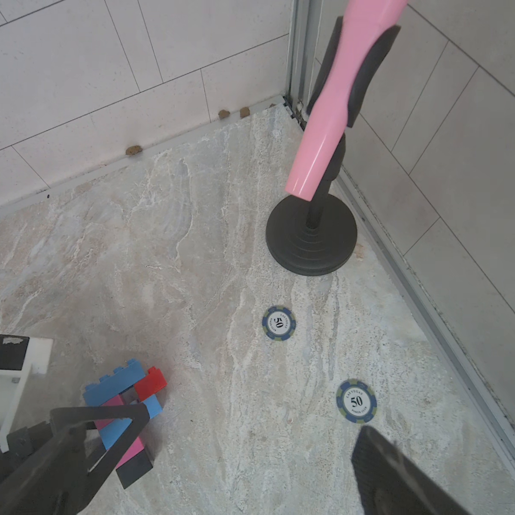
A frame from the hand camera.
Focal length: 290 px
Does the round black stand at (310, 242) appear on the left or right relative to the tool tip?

Right, as far as I can tell.

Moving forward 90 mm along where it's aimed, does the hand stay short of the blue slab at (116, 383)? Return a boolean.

true

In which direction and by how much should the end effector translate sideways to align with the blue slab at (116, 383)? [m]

0.11 m to the left to line up with the blue slab at (116, 383).

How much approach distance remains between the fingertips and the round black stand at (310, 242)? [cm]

28 cm ahead.

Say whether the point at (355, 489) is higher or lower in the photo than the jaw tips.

In the photo, the point at (355, 489) appears lower than the jaw tips.

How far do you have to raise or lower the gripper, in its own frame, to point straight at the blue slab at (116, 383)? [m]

In the gripper frame, the vertical correction needed to align with the blue slab at (116, 383) is 0.15 m down.

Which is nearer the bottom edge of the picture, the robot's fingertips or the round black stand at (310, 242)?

The robot's fingertips are nearer the bottom of the picture than the round black stand at (310, 242).

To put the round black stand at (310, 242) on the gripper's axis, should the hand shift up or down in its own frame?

In the gripper frame, the vertical direction toward the round black stand at (310, 242) is down.

